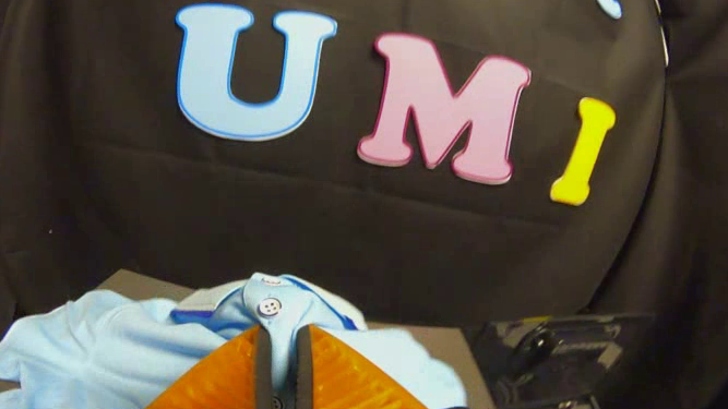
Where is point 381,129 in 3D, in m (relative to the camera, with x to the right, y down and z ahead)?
(0.039, -0.172, 0.706)

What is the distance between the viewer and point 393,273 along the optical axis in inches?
30.70

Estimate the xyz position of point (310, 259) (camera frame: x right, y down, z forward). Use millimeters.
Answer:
(-111, 134, 746)

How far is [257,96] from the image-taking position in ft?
2.085

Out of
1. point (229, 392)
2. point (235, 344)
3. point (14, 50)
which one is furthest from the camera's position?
point (14, 50)

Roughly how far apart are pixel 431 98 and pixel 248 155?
0.397m

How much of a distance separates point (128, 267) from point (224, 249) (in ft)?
0.879

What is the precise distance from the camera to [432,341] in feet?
1.029

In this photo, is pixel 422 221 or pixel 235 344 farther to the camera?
pixel 422 221

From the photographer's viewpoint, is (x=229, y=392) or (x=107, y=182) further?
(x=107, y=182)

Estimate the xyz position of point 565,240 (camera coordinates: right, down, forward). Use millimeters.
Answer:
(542, 112, 834)

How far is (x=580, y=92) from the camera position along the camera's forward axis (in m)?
0.741

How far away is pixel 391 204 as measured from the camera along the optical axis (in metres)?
0.742

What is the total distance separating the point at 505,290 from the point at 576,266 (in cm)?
24.5

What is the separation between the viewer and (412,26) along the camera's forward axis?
2.133 ft

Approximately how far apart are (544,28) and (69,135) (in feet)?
3.750

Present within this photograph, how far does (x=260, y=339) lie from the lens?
0.393 ft

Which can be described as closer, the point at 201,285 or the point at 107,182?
the point at 107,182

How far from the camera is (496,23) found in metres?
0.668

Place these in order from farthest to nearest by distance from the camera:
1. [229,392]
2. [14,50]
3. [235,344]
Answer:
[14,50] → [235,344] → [229,392]

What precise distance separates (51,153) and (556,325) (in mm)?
1007

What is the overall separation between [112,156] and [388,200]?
59.5 cm

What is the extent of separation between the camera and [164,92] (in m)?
0.588
